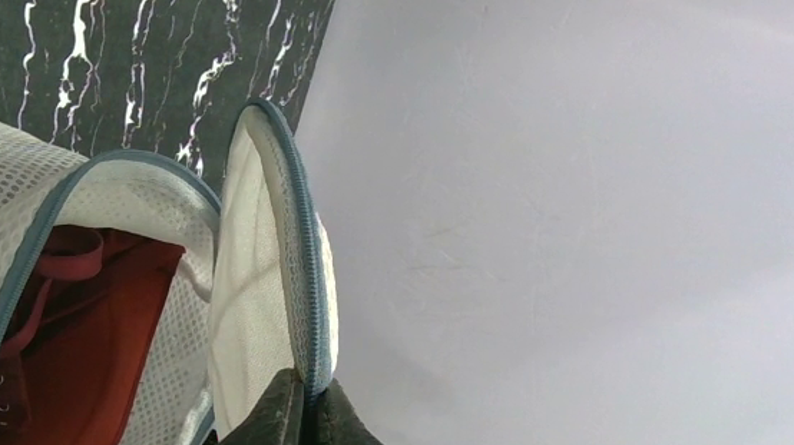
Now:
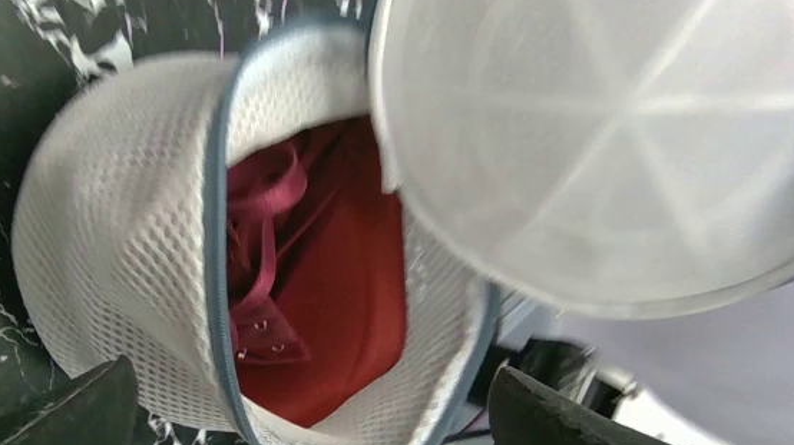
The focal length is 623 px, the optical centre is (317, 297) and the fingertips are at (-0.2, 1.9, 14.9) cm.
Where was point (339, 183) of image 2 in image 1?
[111, 286]
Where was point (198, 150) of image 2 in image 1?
[36, 200]
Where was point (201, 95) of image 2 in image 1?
[45, 162]
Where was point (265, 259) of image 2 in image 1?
[33, 317]
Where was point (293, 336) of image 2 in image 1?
[24, 400]
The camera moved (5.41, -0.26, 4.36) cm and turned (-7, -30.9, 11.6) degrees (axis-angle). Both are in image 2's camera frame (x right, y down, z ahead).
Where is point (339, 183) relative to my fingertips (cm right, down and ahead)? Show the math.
Match in image 1: (111, 286)
Lens distortion: small
With the camera's turn undone = (111, 286) rotated by (7, 30.9, -11.6) degrees = (448, 216)
Parallax in x = 448 - 339 = 109 px
Pixels from centre = 448 - 317 = 131 px
Depth = (focal length * move right - pixels from centre * move ahead) / parallax = (623 * 5.41 - 131 * 4.36) / 109 = (3370.43 - 571.16) / 109 = 2799.27 / 109 = 25.7 cm
Right of the camera = (x - centre x) * depth / focal length = (339 - 317) * 25.7 / 623 = 0.9 cm
Down from the camera = (y - centre y) * depth / focal length = (183 - 297) * 25.7 / 623 = -4.7 cm
From the fingertips = (right, down, depth) - fingertips = (0.9, -4.7, 25.7) - (-0.2, 1.9, 14.9) = (1.1, -6.6, 10.8) cm
If I closed now, would that point be between the fingertips? no
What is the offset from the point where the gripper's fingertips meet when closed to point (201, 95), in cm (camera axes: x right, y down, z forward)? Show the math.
Match in image 1: (45, 162)
Lens distortion: small
With the camera's turn undone = (45, 162) rotated by (7, 30.9, -11.6) degrees = (365, 116)
Parallax in x = 365 - 201 = 164 px
Pixels from centre = 365 - 317 = 48 px
Depth = (focal length * move right - pixels from centre * move ahead) / parallax = (623 * 5.41 - 48 * 4.36) / 164 = (3370.43 - 209.28) / 164 = 3161.15 / 164 = 19.3 cm
Right of the camera = (x - centre x) * depth / focal length = (201 - 317) * 19.3 / 623 = -3.6 cm
Down from the camera = (y - centre y) * depth / focal length = (95 - 297) * 19.3 / 623 = -6.3 cm
From the fingertips = (right, down, depth) - fingertips = (-3.6, -6.3, 19.3) - (-0.2, 1.9, 14.9) = (-3.4, -8.2, 4.4) cm
If I closed now, would that point be between the fingertips? no
